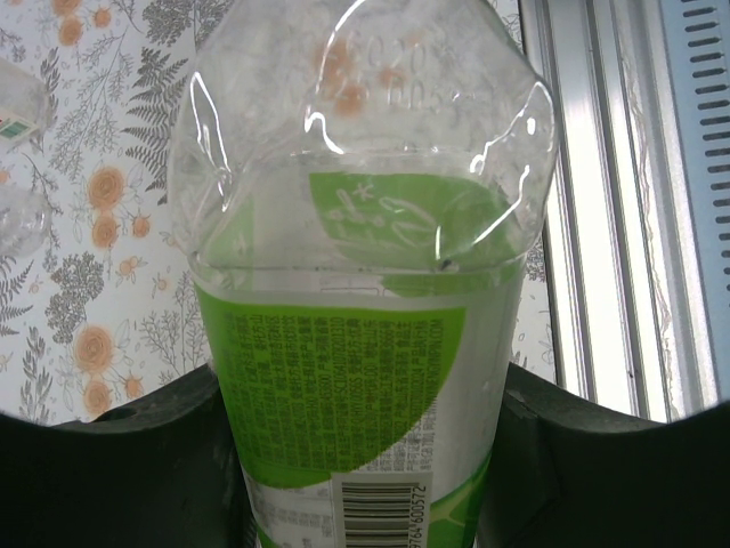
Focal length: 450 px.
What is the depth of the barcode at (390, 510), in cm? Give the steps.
Real size ≈ 1.6 cm
Opposite edges: (338, 510), (428, 510)
Apparent size = 428 - 338 = 90 px
Depth = focal length · real size / apparent size = 450 · 1.6 / 90 = 8.0 cm
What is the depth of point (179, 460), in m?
0.07
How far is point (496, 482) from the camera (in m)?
0.09
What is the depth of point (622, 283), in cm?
29.5
